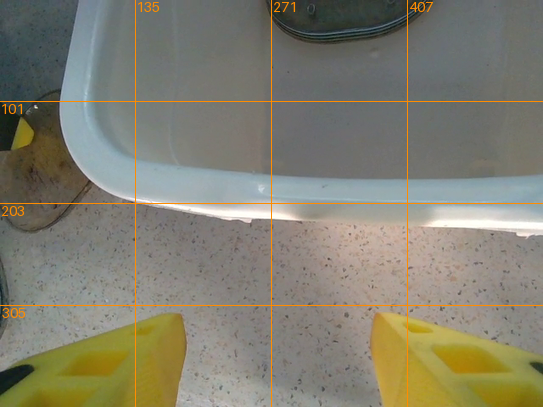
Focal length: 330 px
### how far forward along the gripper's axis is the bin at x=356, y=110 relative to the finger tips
21.5 cm or so.

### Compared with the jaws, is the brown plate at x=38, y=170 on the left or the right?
Left, that's it.

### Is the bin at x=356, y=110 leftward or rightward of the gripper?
For the bin at x=356, y=110, it's right.

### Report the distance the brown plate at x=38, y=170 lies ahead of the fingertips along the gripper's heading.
27.3 cm along the approach axis.

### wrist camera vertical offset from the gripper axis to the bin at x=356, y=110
The bin at x=356, y=110 is 2.2 cm up.

